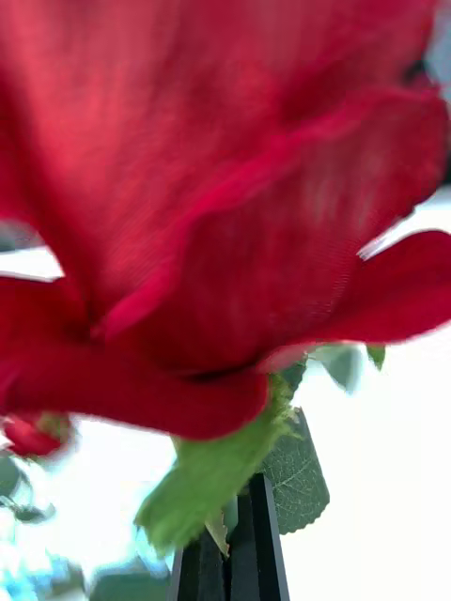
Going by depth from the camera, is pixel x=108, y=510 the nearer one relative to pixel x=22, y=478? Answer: Yes
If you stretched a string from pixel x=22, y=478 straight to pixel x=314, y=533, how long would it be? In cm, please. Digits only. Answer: 39.8
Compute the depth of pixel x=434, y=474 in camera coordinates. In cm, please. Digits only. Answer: 27.4
